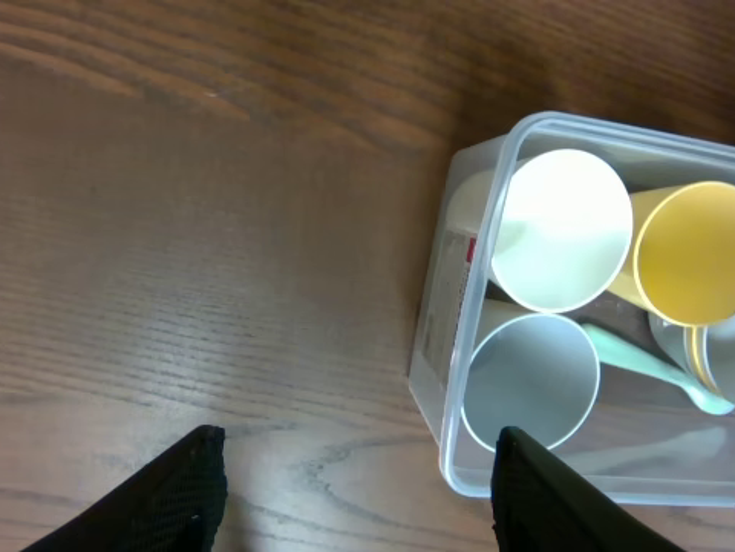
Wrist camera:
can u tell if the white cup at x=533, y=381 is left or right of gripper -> right
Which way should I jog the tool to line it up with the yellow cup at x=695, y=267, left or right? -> right
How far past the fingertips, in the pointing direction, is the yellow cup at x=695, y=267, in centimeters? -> 17.7 cm
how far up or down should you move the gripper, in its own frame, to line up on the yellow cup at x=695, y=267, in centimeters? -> down by 4.4 cm
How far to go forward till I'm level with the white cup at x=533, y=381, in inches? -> 6.3 in
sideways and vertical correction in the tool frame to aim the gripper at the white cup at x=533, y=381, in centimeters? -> right by 10.5 cm, down by 10.9 cm
